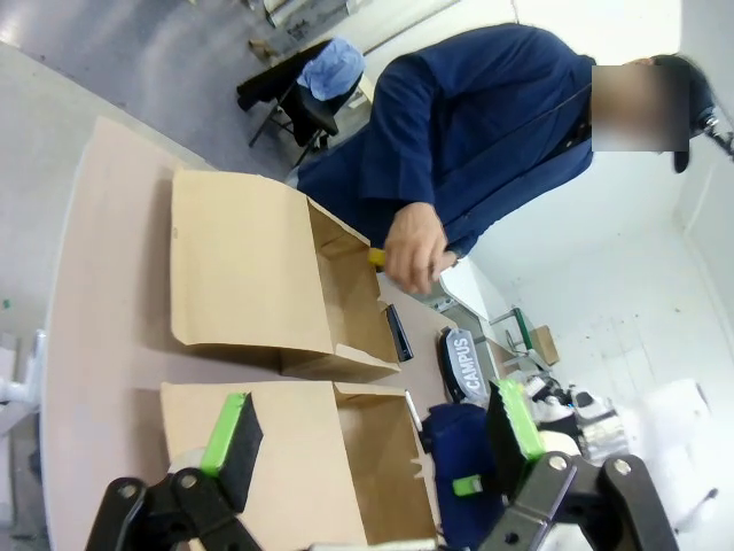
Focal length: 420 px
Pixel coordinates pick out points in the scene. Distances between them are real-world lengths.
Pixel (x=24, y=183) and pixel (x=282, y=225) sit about 101.4 cm from each other.
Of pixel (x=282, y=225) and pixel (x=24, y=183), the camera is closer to pixel (x=282, y=225).
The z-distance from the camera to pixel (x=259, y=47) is 255.4 cm.
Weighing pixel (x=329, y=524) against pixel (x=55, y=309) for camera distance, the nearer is pixel (x=55, y=309).
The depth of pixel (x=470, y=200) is 81.1 cm.
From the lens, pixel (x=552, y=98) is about 66.4 cm away.
